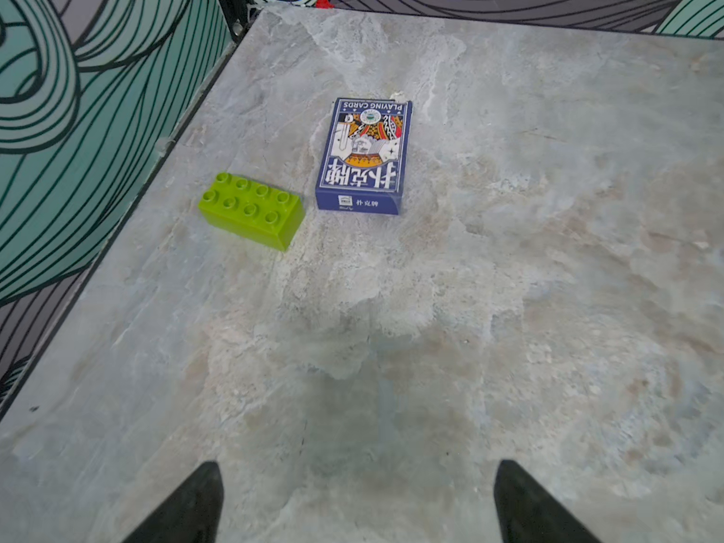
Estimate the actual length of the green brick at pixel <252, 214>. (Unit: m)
0.072 m
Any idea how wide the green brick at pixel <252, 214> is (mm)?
38 mm
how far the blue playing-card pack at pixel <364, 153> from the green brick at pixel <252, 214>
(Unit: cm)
9.1 cm
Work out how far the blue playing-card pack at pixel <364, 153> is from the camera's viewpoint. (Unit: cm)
23.7 cm
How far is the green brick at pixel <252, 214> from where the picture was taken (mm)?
219 mm
